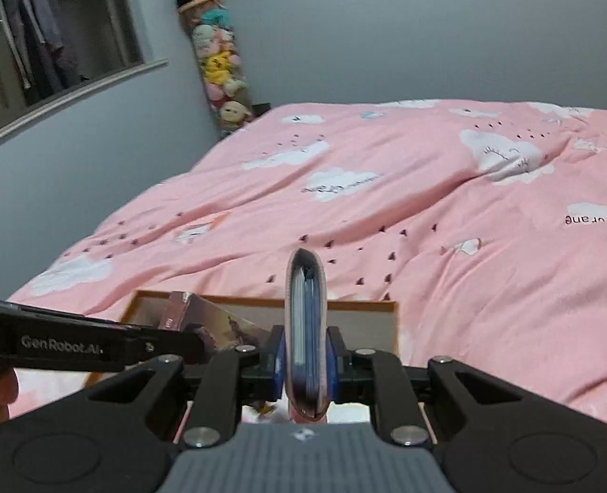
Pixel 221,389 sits 7.5 cm from the camera.
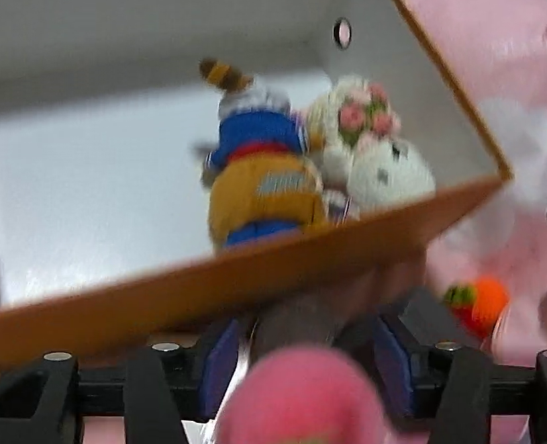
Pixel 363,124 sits 30.7 cm from the camera.
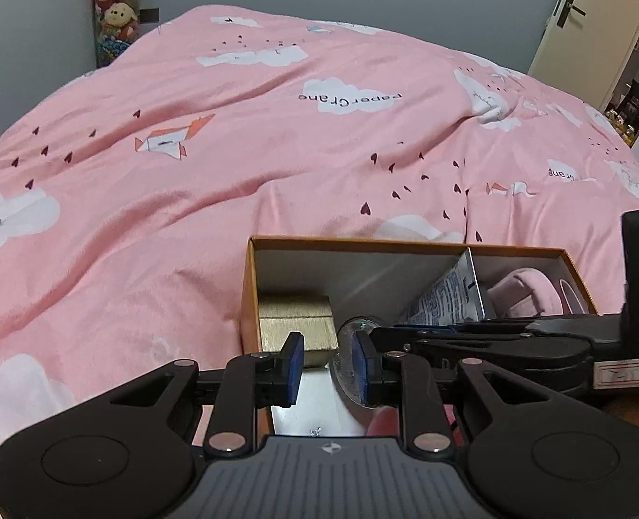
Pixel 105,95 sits 43.0 cm from the camera.
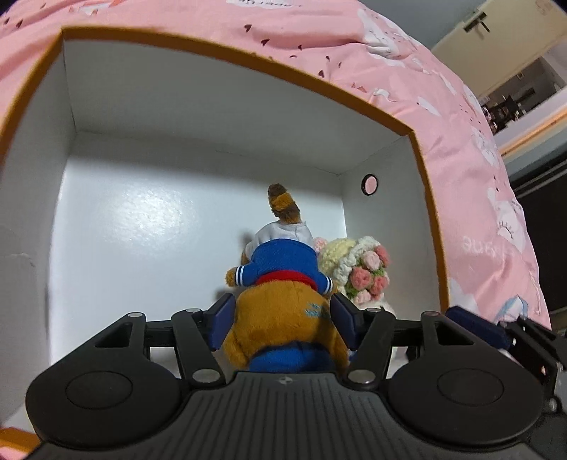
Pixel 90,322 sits 14.4 cm from the camera.
